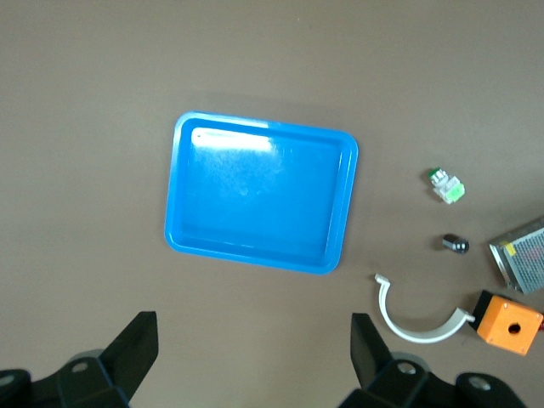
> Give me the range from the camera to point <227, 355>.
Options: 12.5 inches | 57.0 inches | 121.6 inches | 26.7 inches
26.7 inches
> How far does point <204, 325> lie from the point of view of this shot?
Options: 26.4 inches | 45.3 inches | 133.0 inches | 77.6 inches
26.4 inches
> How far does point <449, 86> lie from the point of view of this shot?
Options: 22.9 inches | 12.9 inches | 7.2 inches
22.9 inches
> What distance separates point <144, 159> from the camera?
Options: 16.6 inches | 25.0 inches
25.0 inches
